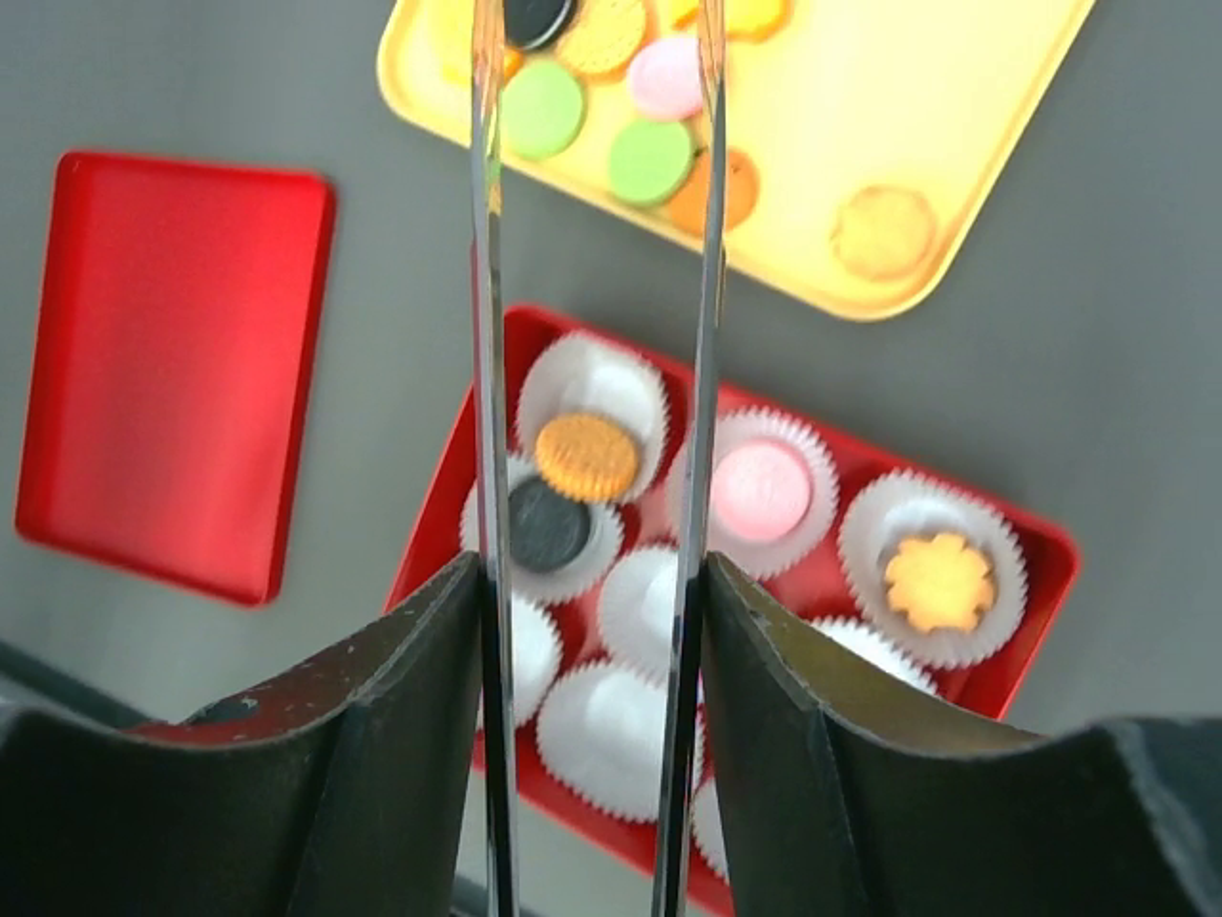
Query: Is it true that the paper cup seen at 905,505 is anywhere but the left half of the image?
Result: Yes.
Query: For an observer opposite the camera and looking at it, does the black cookie seen at 548,526 appear to the left of the paper cup?
Result: No.
Query: If the photo were a map with north at the top, would the black cookie seen at 548,526 be north of the pink cookie seen at 663,71?
Result: No.
